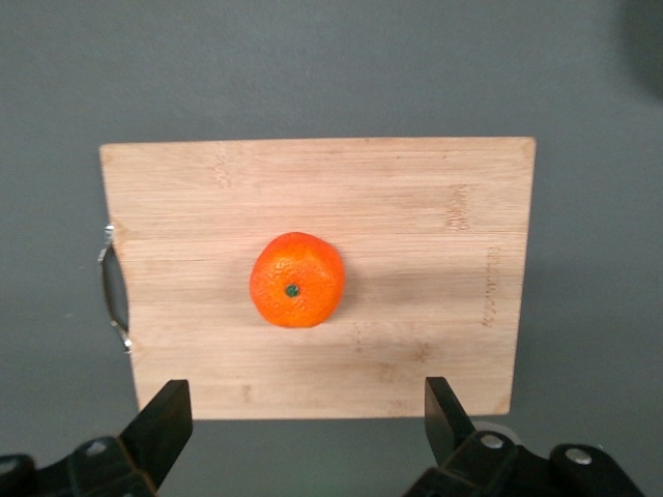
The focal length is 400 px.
how far behind point [458, 448], depth-wise, is point [423, 469]? roughly 0.276m
What's the depth of point [37, 194] in this frame? roughly 0.322m
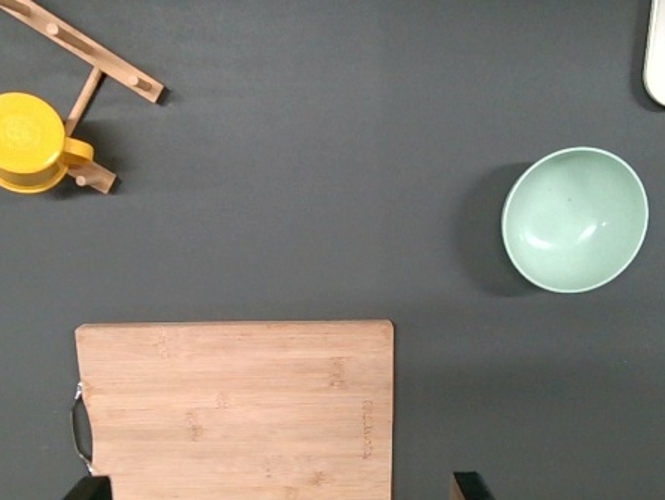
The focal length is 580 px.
What's the depth of point [46, 217] in this frame? roughly 0.584m
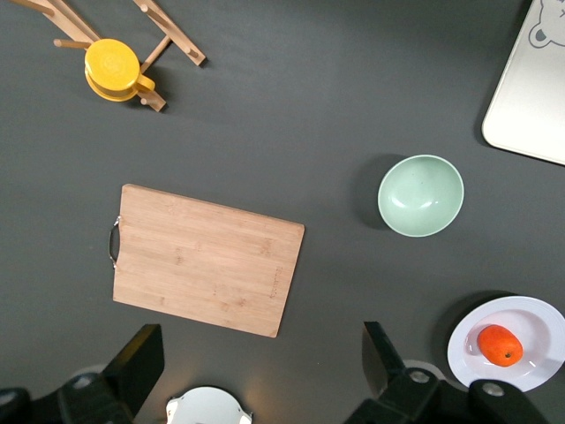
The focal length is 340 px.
What's the depth of point [402, 167] in this frame? roughly 0.561m
